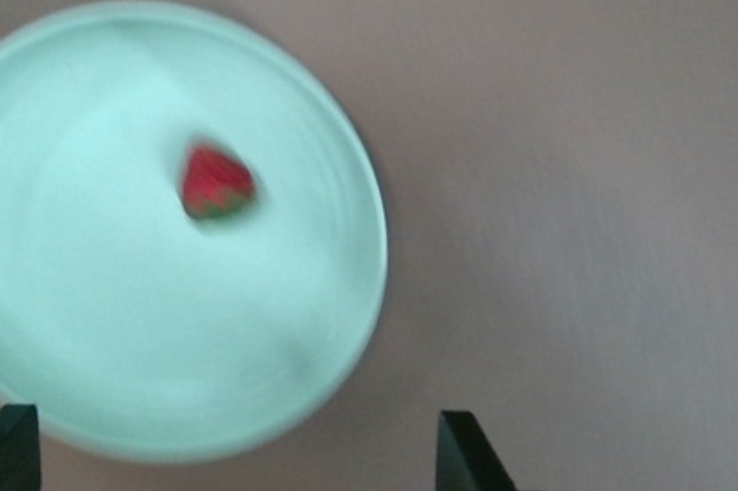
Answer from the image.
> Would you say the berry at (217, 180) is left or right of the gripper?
Left.
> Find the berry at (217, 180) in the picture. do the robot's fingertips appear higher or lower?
Lower.
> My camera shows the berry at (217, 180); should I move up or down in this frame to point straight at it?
Up.
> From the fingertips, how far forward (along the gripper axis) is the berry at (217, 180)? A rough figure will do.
122 millimetres.
